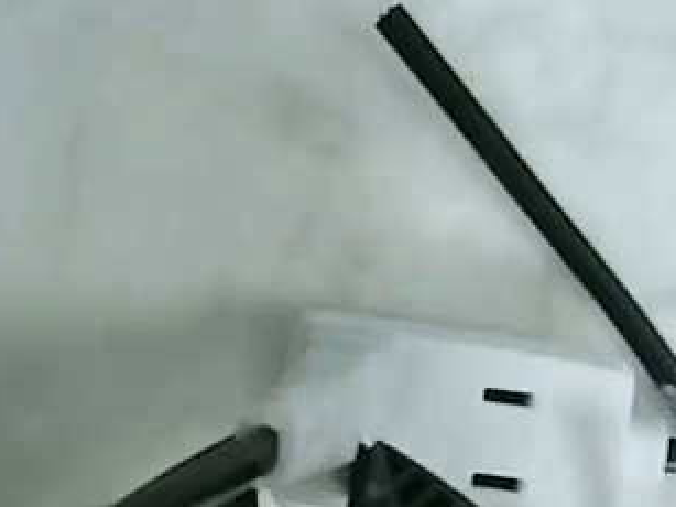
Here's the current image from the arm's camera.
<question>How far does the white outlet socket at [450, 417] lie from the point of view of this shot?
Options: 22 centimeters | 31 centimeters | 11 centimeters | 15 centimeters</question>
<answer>15 centimeters</answer>
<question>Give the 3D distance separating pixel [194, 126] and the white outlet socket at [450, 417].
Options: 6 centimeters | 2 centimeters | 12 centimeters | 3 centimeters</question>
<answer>6 centimeters</answer>
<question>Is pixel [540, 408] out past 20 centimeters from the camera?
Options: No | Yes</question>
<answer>No</answer>
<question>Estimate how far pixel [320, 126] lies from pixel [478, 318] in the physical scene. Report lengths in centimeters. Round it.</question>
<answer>4 centimeters</answer>
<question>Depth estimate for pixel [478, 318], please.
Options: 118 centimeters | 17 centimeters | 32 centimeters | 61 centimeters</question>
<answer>17 centimeters</answer>
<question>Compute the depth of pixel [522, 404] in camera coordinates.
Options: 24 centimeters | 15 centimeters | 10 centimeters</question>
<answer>15 centimeters</answer>
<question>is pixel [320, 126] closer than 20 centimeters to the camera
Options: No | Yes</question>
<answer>Yes</answer>
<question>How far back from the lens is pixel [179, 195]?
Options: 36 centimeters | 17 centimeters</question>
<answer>17 centimeters</answer>
